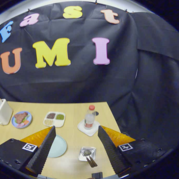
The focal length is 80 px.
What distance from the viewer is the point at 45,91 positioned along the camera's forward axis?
0.757 m

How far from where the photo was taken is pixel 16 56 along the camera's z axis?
0.528 metres

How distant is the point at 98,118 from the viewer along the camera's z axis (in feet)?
1.964

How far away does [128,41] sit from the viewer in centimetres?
65.4

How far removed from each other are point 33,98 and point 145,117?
1.214 m

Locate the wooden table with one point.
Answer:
(71, 162)

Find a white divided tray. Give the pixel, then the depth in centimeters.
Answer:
(54,119), 53.5 centimeters

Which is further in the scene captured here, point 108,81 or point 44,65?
point 108,81

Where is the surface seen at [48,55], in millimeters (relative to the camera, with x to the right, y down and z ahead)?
(-357, -359, 625)

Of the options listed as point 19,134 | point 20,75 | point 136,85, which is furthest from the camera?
point 136,85

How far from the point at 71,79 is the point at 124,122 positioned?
906mm

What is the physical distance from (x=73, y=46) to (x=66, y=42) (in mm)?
80

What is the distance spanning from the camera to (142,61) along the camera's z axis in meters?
0.681

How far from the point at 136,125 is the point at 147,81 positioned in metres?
0.570

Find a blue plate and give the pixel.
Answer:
(22, 119)

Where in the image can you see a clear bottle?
(90, 117)

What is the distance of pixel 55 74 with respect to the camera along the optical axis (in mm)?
713

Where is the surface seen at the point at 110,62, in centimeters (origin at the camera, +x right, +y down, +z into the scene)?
(21.2, -30.4, 76.3)

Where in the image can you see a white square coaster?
(88, 129)

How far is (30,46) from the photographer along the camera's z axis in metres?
0.531

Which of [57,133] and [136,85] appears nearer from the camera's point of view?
[57,133]

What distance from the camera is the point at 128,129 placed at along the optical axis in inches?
34.64

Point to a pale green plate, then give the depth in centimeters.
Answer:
[57,147], 33.5 centimeters
